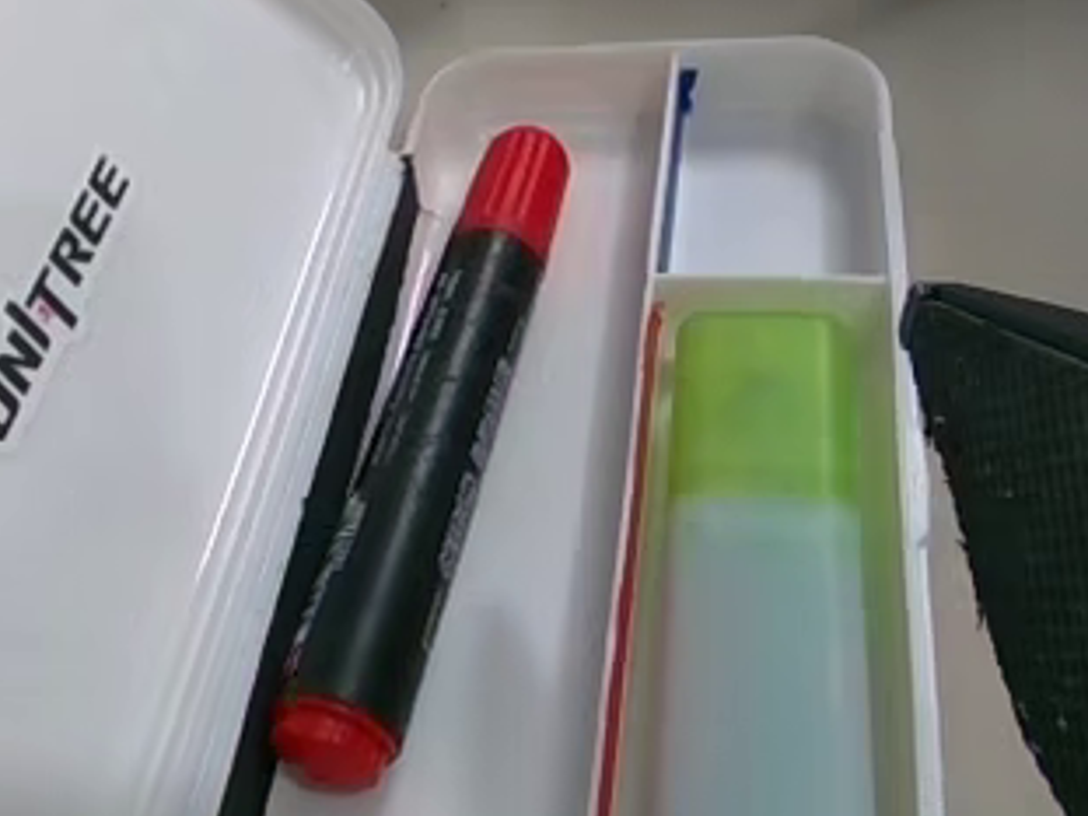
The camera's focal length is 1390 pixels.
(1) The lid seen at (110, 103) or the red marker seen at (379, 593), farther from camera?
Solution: The lid.
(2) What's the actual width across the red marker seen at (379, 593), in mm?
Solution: 17 millimetres.
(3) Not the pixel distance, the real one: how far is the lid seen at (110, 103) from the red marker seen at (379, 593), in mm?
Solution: 92 millimetres.
